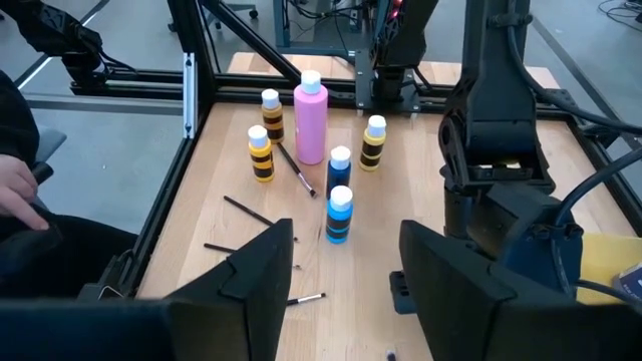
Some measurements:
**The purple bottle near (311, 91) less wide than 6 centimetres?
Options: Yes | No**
Yes

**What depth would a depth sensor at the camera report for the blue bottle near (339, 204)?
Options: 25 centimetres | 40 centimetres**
40 centimetres

